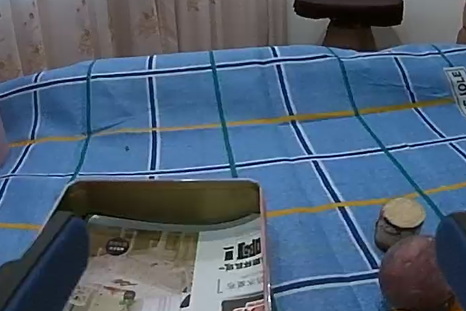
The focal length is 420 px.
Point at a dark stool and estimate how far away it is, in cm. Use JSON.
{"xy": [354, 12], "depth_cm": 209.2}
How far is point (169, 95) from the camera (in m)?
0.480
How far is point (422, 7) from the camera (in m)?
2.434
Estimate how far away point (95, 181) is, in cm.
29.5
